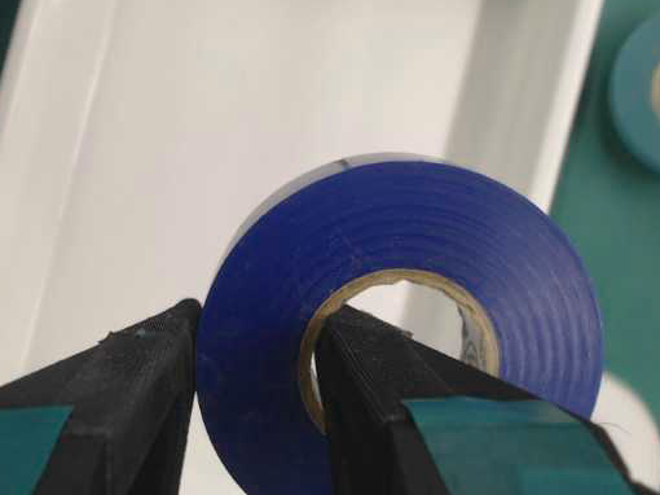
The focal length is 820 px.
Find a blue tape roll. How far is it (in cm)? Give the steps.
Position in the image: (642, 70)
Edge pixels: (641, 25), (641, 161)
Span in pixels = 161 − 25 = 136 px
True span ≈ 5.8 cm
Depth = focal length × true span / span in pixels = 820 × 5.8 / 136 = 35.0 cm
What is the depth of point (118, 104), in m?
0.374
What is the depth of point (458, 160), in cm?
36.4
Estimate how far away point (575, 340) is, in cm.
14.0
